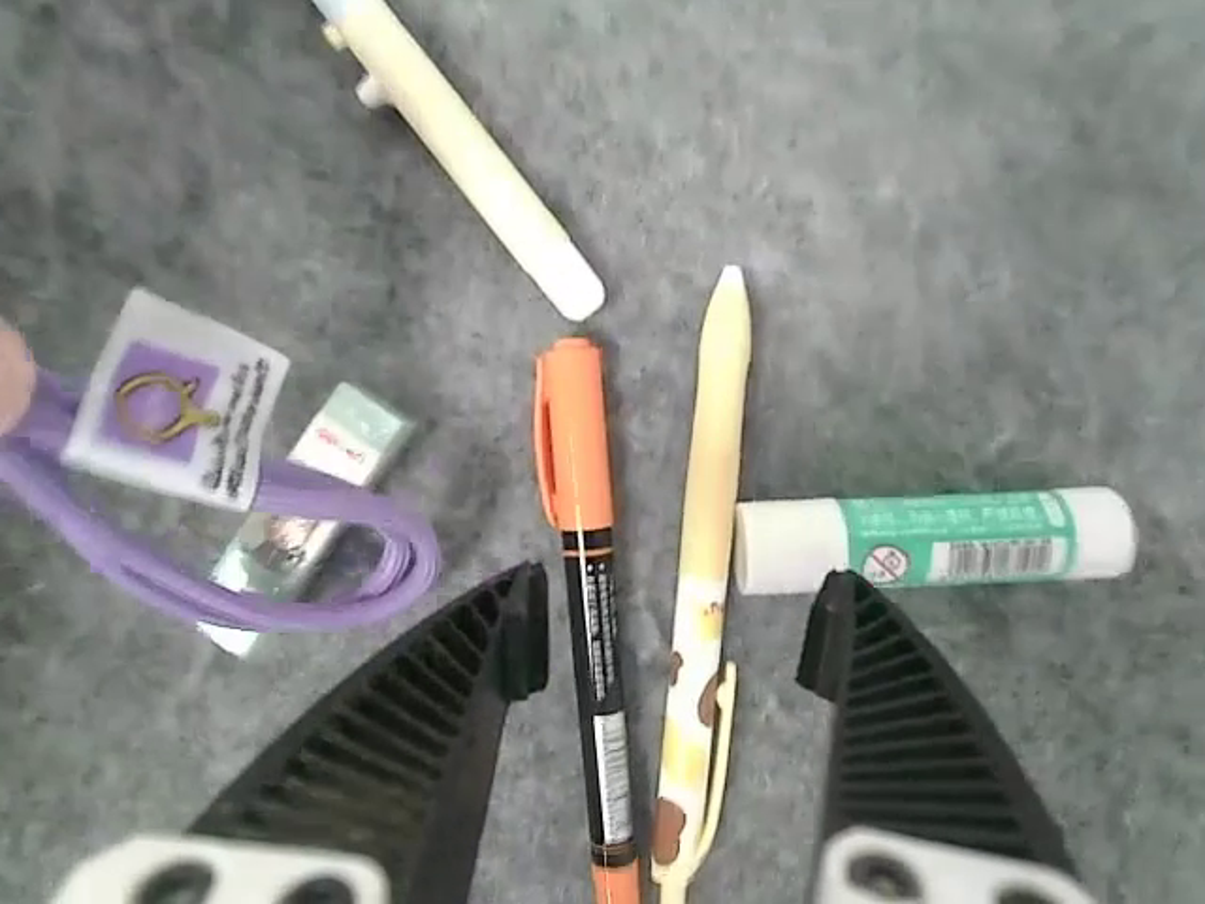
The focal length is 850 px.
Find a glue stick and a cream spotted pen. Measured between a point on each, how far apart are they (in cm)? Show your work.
Glue stick: pixel (932, 537), depth ≈ 17.7 cm
Cream spotted pen: pixel (706, 490), depth ≈ 18.5 cm
Offset in the image plane ≈ 4.7 cm
Depth offset = 18.5 − 17.7 = 0.8 cm
Distance = √(offset in the image plane² + depth offset²) = √(4.7² + 0.8²) = 4.8 cm
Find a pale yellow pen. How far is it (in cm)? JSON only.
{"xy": [469, 161], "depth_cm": 18.5}
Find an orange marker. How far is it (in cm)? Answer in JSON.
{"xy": [584, 565], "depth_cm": 18.4}
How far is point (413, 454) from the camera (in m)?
0.192
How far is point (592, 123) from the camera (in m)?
0.193
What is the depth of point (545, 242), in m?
0.186
